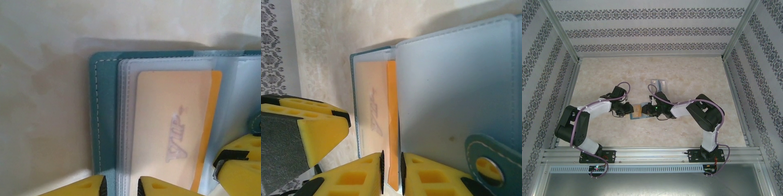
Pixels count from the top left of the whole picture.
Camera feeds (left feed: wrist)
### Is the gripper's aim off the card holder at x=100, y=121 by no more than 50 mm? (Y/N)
Y

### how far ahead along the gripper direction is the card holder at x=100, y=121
1.3 cm

